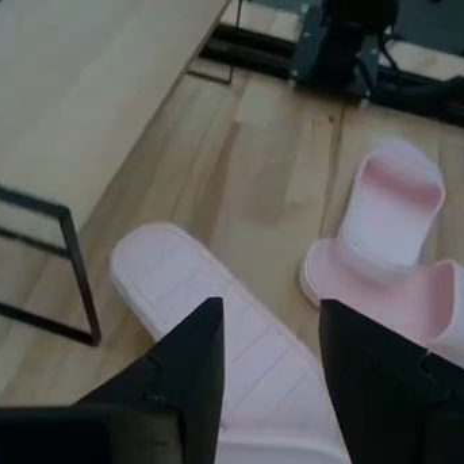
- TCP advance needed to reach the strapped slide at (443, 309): 26 cm
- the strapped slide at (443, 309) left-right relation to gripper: right
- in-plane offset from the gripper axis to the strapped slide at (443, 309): 18 cm right, 13 cm down
